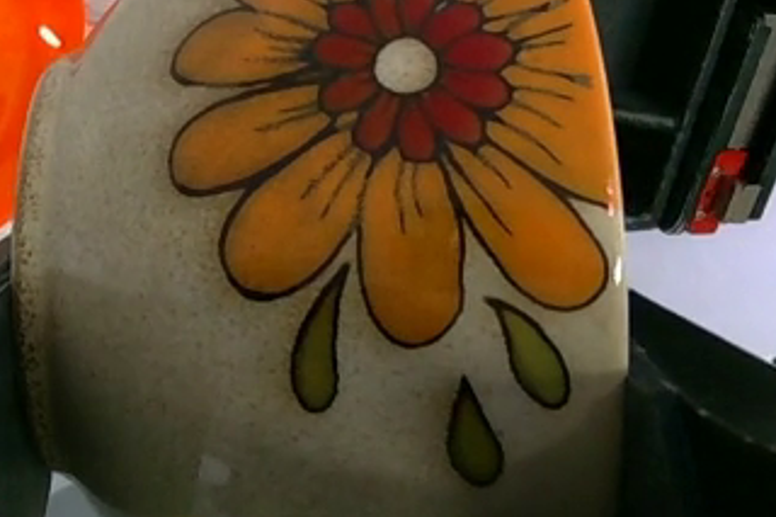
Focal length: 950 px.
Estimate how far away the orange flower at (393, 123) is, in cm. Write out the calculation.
Actual size ≈ 4.4 cm
Endpoints: (171, 161), (602, 89)
Size in the image = √((602 - 171)² + (161 - 89)²) = 437 px
Depth = focal length × actual size / size in the image = 950 × 4.4 / 437 = 9.6 cm
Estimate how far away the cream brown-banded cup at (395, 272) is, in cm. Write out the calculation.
Actual size ≈ 6.4 cm
Endpoints: (15, 290), (619, 263)
Size in the image = √((619 - 15)² + (290 - 263)²) = 605 px
Depth = focal length × actual size / size in the image = 950 × 6.4 / 605 = 10.0 cm
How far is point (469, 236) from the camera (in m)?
0.090
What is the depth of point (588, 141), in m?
0.091
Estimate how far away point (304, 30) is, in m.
0.101
